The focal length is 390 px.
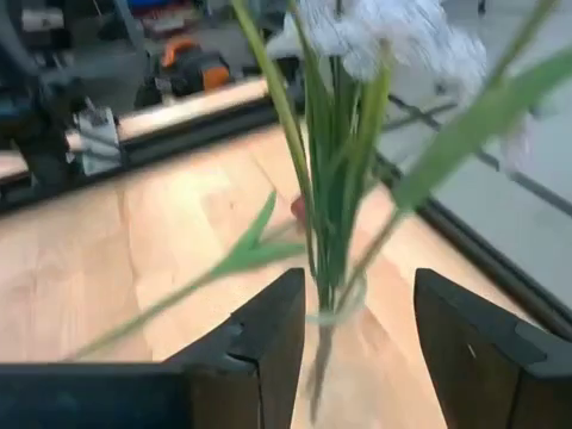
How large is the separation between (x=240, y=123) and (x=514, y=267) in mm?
427

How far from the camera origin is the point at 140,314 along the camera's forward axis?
37.5cm

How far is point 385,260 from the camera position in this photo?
1.226 feet

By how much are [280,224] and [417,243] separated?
151 millimetres

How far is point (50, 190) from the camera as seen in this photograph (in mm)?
531

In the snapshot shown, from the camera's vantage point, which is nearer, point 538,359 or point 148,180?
point 538,359

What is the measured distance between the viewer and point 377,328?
12.67 inches

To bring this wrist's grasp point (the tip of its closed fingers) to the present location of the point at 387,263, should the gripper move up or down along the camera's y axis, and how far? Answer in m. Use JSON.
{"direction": "down", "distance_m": 0.030}

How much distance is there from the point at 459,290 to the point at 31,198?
57.5 centimetres

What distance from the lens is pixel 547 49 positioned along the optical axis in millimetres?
2550

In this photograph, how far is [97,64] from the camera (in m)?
2.49

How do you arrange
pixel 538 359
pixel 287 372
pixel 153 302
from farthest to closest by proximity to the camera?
pixel 153 302 > pixel 287 372 > pixel 538 359

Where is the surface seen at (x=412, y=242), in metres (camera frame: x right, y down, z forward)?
(0.131, 0.029, 0.384)

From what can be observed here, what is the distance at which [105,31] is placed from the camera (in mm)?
2787

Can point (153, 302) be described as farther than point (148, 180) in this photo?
No

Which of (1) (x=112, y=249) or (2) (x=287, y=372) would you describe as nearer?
(2) (x=287, y=372)

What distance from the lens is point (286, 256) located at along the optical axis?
39.8 centimetres

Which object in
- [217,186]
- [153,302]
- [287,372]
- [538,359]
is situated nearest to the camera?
[538,359]

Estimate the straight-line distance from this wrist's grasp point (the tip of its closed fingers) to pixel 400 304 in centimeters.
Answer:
25.0

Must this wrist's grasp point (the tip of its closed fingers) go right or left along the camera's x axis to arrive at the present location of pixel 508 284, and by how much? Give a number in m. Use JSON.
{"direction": "right", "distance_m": 0.175}

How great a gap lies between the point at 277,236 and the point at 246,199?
0.08 metres

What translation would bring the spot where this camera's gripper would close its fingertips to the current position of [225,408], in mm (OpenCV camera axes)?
(-29, 3, -64)

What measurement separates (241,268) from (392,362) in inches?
6.88

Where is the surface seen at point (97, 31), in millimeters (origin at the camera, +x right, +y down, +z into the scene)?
(-1313, -1283, 2820)

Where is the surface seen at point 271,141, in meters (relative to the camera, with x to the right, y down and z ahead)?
(-0.020, -0.107, 0.567)

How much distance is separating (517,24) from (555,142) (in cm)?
151.5

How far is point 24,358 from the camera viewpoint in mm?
360
